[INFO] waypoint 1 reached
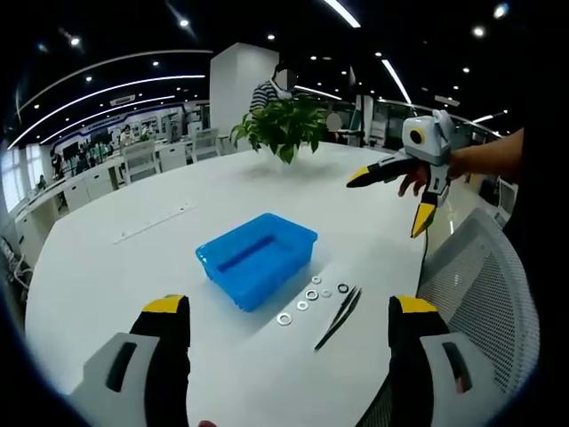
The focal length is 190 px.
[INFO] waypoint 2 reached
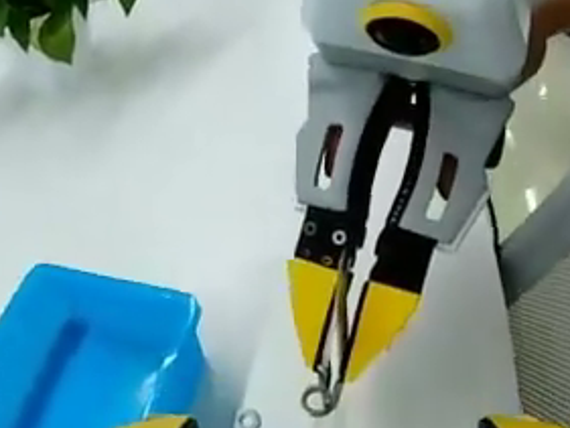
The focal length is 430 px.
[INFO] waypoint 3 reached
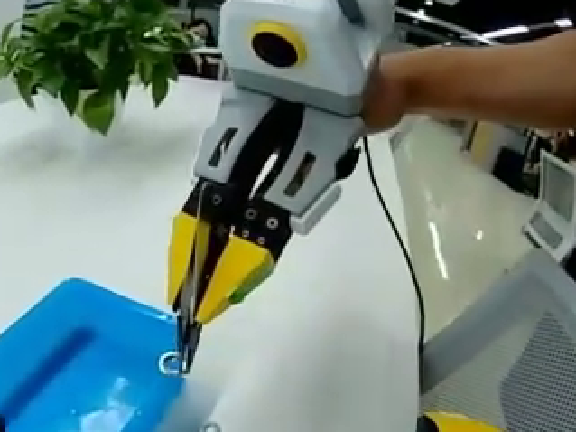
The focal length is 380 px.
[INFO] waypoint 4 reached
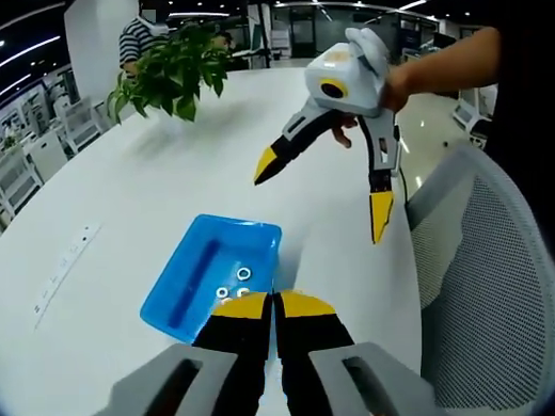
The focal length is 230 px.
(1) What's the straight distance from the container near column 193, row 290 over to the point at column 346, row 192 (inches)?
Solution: 11.8in
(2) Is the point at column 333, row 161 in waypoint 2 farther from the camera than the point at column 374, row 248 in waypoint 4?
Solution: no
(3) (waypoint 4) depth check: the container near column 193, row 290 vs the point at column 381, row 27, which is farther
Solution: the point at column 381, row 27
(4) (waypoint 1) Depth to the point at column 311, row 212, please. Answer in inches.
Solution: 19.2in
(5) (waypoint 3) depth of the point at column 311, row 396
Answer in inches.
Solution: 11.3in
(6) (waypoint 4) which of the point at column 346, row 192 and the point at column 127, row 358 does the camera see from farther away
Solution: the point at column 346, row 192
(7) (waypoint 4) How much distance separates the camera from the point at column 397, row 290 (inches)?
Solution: 9.8in
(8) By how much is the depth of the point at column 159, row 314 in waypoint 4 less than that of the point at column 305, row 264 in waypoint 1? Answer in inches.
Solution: 3.9in
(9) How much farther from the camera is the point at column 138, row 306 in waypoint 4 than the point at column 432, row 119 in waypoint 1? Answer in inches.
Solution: 2.3in
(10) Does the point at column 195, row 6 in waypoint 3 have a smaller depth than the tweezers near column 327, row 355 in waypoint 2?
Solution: no
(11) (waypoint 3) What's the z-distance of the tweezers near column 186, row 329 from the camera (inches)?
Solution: 7.3in
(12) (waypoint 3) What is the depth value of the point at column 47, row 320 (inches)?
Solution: 9.5in
